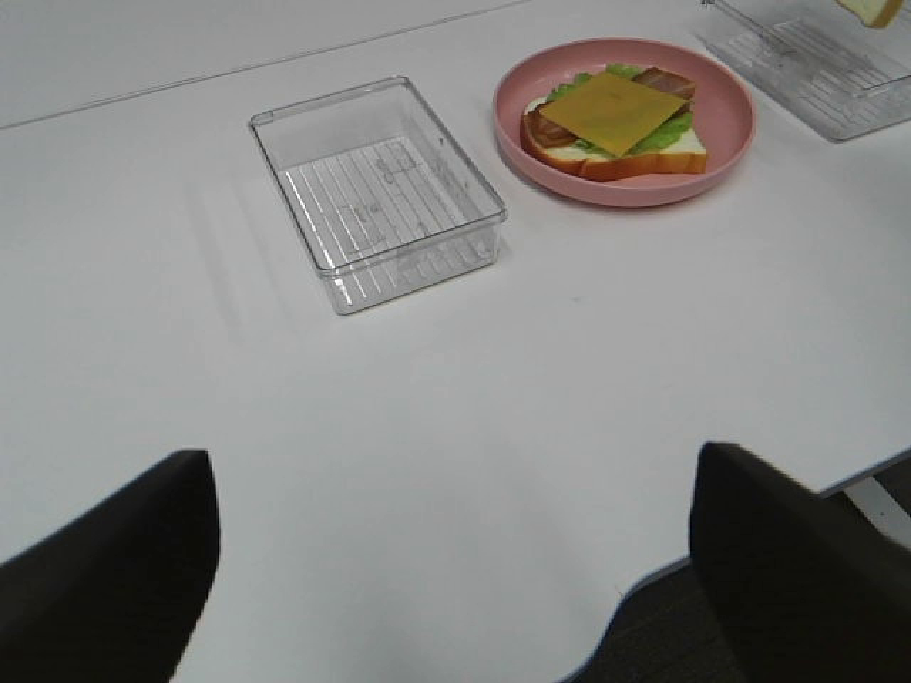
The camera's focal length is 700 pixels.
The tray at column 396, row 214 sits 432 millimetres from the gripper's fingertips.
